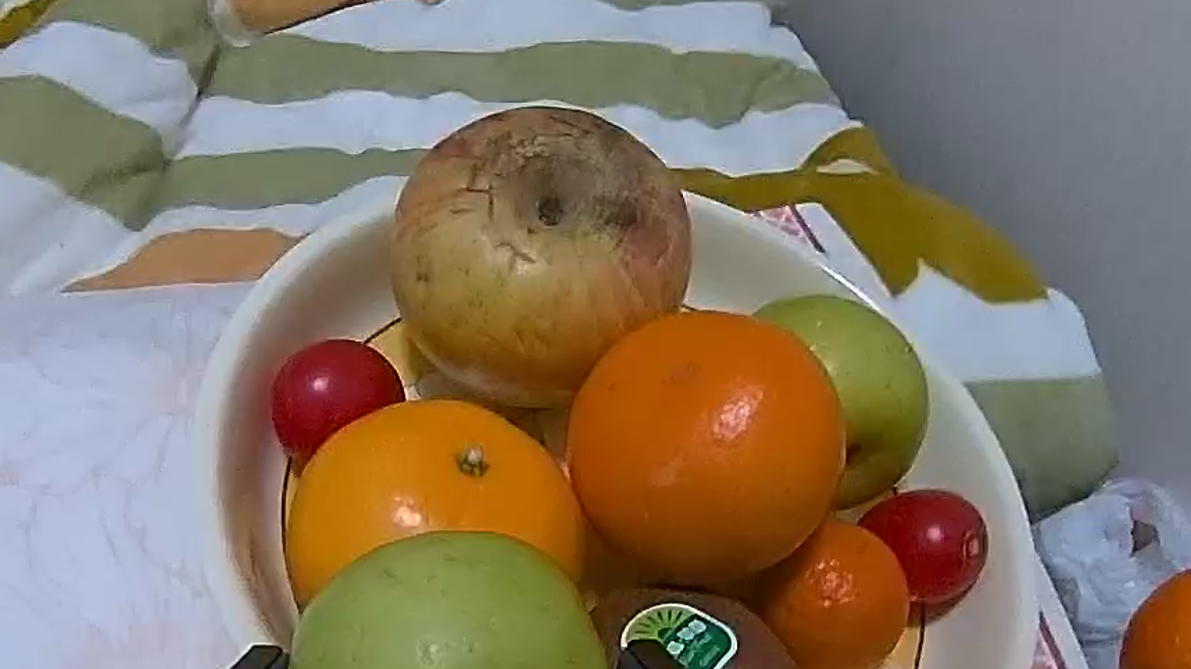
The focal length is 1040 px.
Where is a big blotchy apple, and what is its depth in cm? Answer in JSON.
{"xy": [542, 258], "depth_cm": 22.0}
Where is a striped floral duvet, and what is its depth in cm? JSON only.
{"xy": [46, 22], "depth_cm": 60.1}
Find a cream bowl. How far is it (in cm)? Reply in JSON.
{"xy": [997, 501], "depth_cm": 23.9}
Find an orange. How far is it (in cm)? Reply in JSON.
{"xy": [435, 487], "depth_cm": 19.0}
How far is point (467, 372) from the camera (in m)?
0.235
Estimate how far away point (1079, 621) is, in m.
0.617
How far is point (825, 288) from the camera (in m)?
0.283
